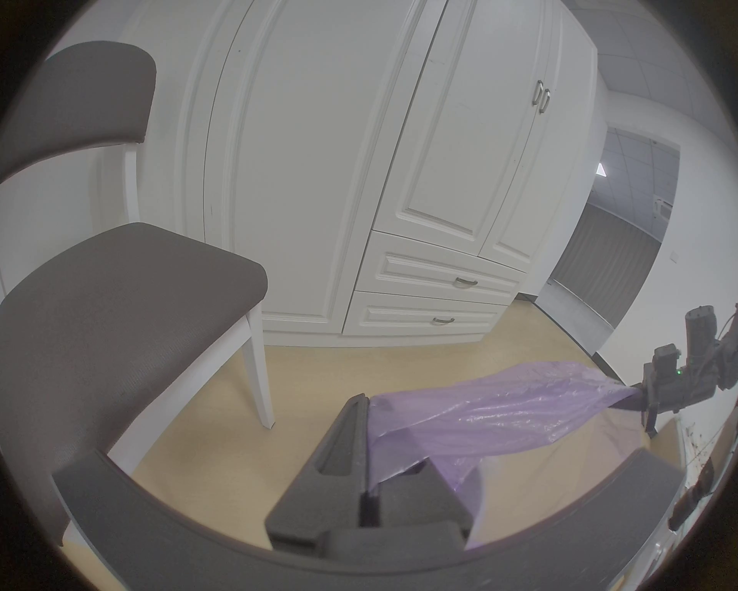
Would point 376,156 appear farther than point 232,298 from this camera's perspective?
Yes

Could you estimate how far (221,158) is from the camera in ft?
0.97

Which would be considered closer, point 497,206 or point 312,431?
point 312,431

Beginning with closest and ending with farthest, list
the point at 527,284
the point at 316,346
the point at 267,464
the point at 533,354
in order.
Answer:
the point at 267,464
the point at 316,346
the point at 533,354
the point at 527,284

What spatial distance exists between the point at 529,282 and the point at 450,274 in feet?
6.10

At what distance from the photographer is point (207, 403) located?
0.40m

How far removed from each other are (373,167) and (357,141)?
68 millimetres

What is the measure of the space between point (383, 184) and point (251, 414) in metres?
0.67

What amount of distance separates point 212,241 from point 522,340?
171.8 centimetres

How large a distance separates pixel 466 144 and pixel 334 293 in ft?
1.78

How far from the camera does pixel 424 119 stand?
351 millimetres

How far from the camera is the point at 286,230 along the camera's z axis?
0.43 metres

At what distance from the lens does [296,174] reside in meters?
0.37

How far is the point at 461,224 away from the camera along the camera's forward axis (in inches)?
21.42

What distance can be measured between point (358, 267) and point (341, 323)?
208 millimetres

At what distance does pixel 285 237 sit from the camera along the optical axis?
439 mm

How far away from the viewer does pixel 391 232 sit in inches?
19.86

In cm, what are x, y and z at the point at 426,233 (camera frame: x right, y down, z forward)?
(15.9, -17.6, 53.0)

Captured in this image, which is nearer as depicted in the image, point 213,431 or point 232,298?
point 232,298

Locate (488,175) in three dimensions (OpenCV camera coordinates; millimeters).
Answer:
(342, -349, 465)

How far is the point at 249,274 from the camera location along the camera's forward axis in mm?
201

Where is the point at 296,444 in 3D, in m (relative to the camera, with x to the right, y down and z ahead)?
(-0.179, 0.367, 0.408)

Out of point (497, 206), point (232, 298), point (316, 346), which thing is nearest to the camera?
point (232, 298)
